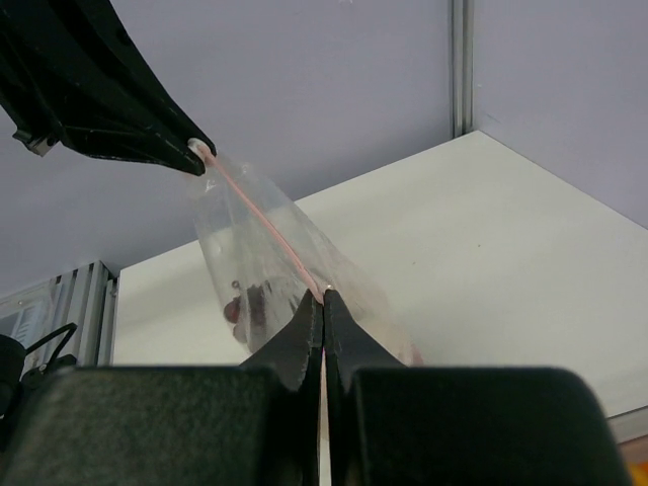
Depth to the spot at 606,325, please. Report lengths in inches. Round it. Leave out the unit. 16
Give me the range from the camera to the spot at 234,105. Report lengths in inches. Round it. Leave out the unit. 25
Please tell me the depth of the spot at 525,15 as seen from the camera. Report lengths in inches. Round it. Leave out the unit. 21
